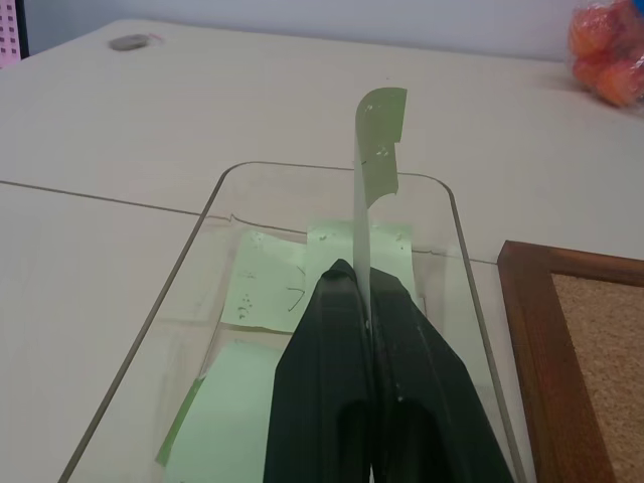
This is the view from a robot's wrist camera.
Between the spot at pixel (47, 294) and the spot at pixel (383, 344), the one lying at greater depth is the spot at pixel (47, 294).
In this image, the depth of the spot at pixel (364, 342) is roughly 0.066 metres.
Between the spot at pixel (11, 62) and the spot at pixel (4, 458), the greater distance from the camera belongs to the spot at pixel (11, 62).
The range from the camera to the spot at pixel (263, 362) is 0.152 metres.
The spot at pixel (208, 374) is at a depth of 0.147 metres.
